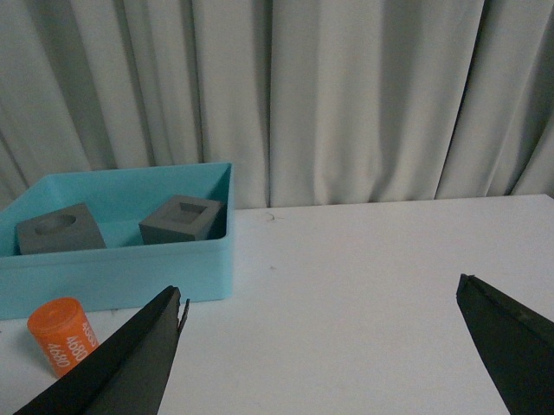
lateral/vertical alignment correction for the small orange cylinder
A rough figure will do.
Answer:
22 cm to the left, 18 cm down
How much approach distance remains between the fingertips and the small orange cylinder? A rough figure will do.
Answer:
approx. 15 cm
